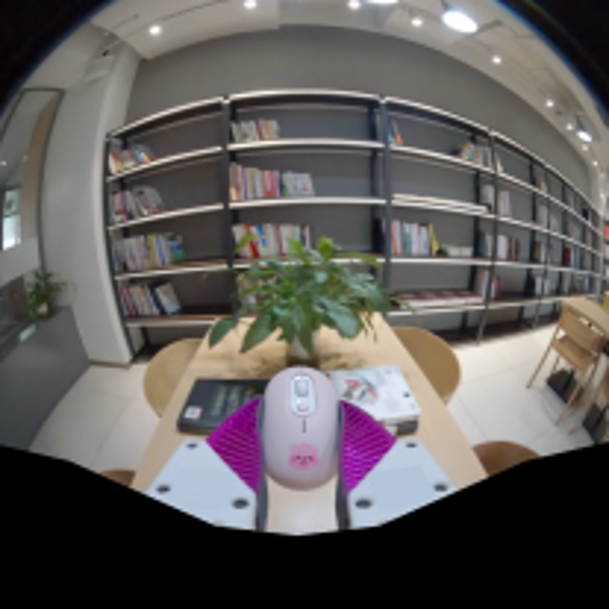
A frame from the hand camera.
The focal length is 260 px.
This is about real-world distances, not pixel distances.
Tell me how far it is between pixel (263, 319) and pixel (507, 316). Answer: 3.12m
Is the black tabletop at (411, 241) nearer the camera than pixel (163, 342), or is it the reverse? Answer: not found
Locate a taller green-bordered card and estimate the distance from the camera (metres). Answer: taller green-bordered card not found
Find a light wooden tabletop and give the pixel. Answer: (404, 360)
